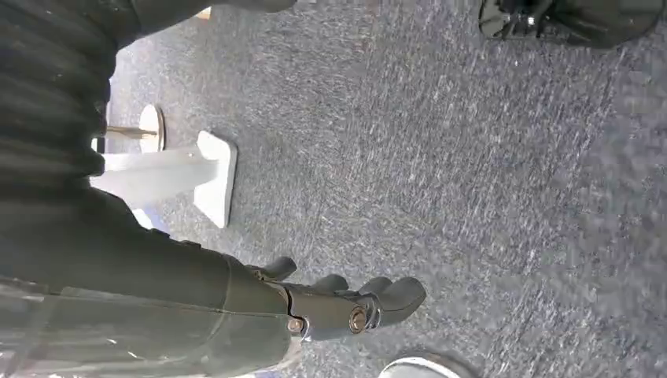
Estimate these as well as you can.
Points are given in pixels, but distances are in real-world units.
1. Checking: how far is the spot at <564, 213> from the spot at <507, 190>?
7.7 centimetres
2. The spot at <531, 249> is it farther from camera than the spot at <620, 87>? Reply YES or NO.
YES
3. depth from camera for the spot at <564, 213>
44.8 centimetres
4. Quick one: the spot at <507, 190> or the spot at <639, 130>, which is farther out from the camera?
the spot at <507, 190>
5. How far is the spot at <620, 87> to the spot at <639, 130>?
5.5 centimetres
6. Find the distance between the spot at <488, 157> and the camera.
51.4 centimetres
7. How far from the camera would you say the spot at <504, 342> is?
52.2 centimetres
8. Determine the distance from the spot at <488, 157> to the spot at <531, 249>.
14.6 centimetres
